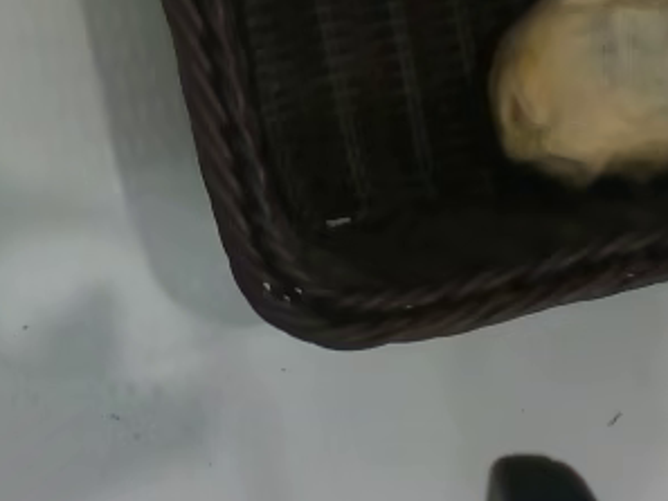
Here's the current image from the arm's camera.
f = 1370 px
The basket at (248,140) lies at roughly 38 cm from the camera.
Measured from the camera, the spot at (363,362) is 48 cm away.
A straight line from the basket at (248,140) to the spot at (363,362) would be 13 cm long.
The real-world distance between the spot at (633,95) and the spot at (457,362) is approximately 12 cm.
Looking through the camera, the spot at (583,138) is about 43 cm away.
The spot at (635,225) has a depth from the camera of 40 cm.
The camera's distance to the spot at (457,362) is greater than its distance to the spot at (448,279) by 11 cm.
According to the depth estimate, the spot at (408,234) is 45 cm from the camera.
